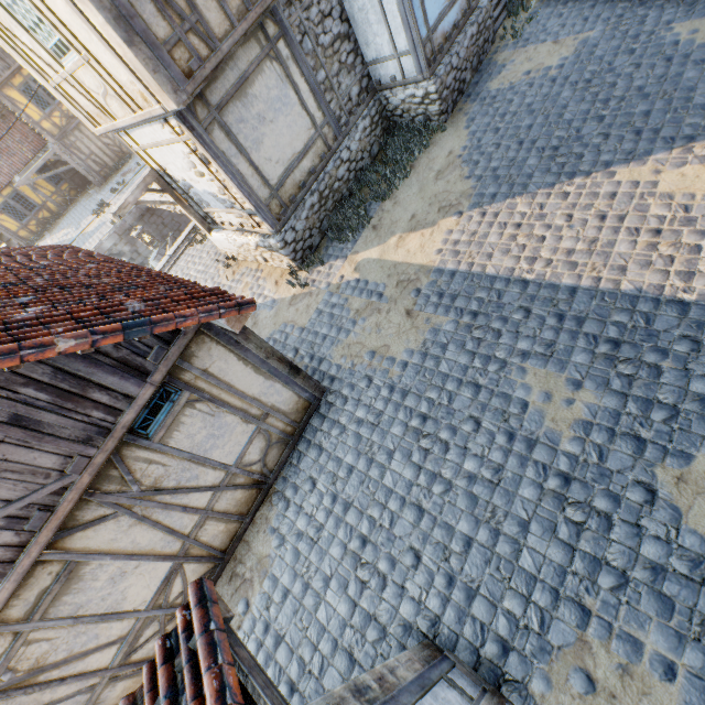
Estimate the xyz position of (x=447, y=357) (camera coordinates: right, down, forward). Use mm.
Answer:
(1587, 83, 5871)

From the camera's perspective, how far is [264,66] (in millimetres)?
6996

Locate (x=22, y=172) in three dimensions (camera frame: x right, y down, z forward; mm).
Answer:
(-20971, -11448, 22406)

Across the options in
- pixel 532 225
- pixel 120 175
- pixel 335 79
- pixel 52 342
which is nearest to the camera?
pixel 52 342

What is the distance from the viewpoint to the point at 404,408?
579 cm

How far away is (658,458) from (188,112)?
8.63m

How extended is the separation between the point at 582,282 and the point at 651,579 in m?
3.90

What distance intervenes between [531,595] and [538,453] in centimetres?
161

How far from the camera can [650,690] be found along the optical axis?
330 centimetres

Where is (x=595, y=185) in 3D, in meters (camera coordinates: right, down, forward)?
(4.23, -2.91, 6.14)

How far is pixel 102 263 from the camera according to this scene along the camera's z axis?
592 cm

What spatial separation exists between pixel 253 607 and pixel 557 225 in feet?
26.1

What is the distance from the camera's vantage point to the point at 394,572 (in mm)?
4727

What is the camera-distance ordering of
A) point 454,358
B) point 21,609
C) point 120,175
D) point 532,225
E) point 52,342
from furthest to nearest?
point 120,175, point 532,225, point 454,358, point 21,609, point 52,342

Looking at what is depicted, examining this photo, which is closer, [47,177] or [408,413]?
[408,413]

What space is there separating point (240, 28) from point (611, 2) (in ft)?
28.8

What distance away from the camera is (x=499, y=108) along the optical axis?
8328 mm

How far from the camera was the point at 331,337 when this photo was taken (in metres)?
7.30

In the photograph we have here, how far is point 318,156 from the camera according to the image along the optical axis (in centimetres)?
855

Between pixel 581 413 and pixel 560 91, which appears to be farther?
pixel 560 91

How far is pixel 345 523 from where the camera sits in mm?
5336

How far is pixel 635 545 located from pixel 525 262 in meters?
4.26

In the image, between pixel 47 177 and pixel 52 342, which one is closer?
pixel 52 342
